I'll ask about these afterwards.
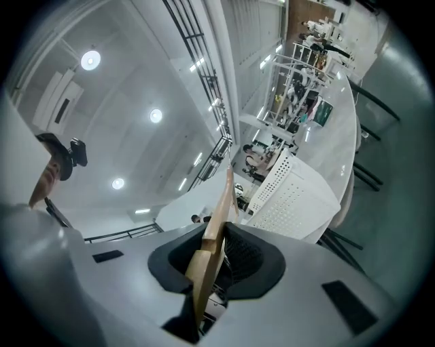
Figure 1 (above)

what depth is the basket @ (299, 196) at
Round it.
The basket @ (299, 196) sits about 22 centimetres away.
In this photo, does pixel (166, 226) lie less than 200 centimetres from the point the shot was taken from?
no
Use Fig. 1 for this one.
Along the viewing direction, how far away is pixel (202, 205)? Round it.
I'd estimate 364 centimetres.
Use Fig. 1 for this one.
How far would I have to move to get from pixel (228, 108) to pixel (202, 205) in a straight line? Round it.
About 357 centimetres apart.
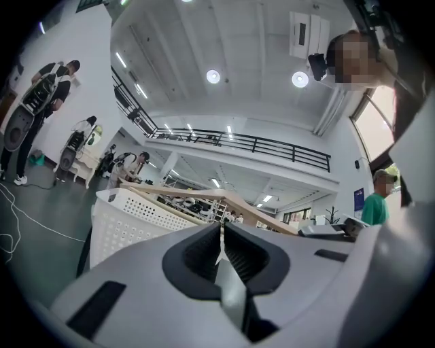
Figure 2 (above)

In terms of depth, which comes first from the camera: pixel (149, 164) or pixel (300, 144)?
The closer one is pixel (300, 144).
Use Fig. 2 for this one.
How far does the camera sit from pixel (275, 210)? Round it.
It's 599 centimetres away.
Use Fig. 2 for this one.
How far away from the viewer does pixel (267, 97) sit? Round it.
345 centimetres, roughly.
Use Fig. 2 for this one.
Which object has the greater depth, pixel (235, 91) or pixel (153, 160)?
Pixel (153, 160) is deeper.
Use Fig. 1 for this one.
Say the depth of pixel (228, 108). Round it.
Approximately 310 centimetres.
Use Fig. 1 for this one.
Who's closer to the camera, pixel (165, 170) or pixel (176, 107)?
Pixel (176, 107), by the look of it.
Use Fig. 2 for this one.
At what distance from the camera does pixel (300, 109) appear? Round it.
About 325 centimetres.
